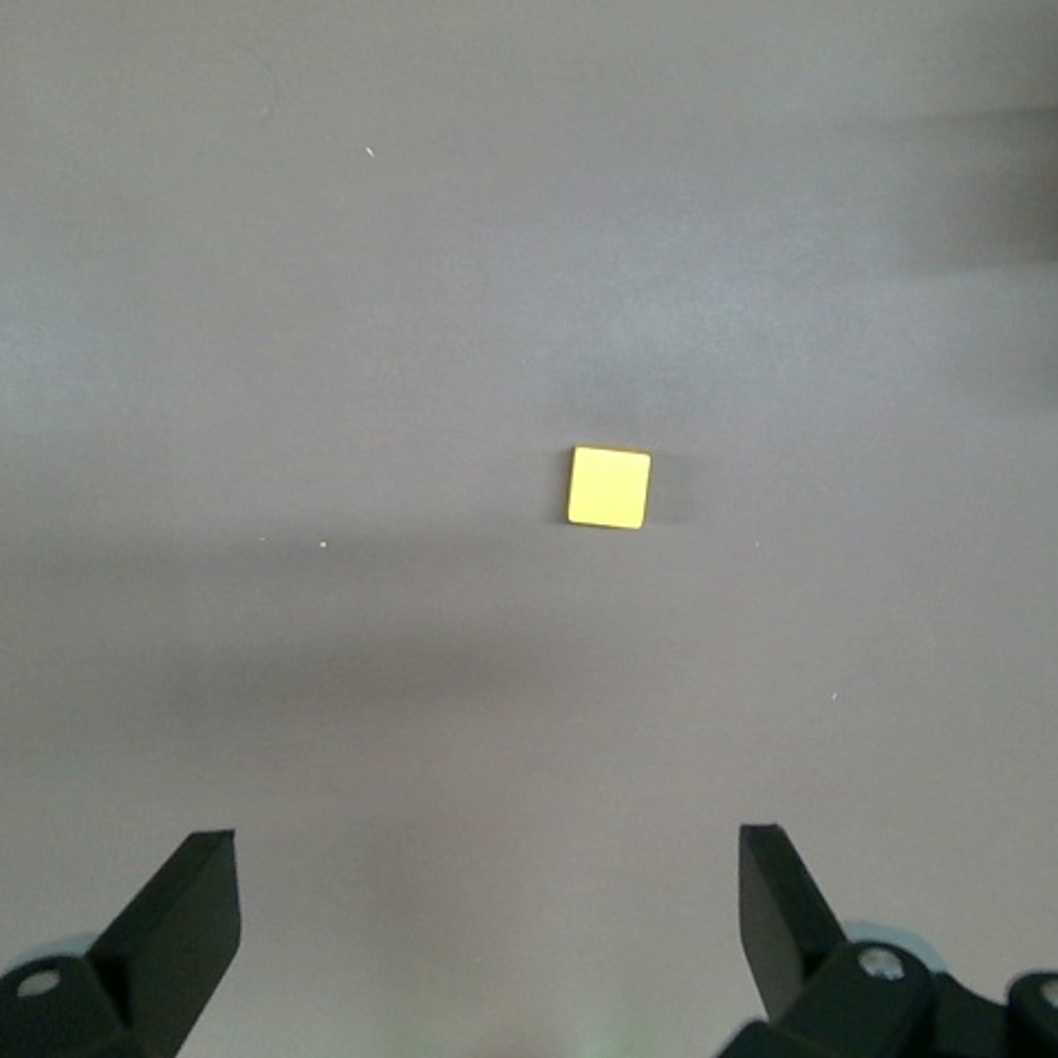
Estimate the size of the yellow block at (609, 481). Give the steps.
True span: about 5.2 cm
Endpoints: (605, 526), (613, 449)
Apparent span = sqrt((613 - 605)^2 + (526 - 449)^2) = 77 px
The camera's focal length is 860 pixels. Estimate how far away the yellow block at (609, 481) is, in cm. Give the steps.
Depth = focal length * true span / apparent span = 860 * 5.2 / 77 = 58.1 cm
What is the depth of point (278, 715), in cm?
64.4
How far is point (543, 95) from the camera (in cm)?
57.3
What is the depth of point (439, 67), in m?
0.571
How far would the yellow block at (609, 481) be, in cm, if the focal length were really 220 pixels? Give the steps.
Depth = focal length * true span / apparent span = 220 * 5.2 / 77 = 14.9 cm
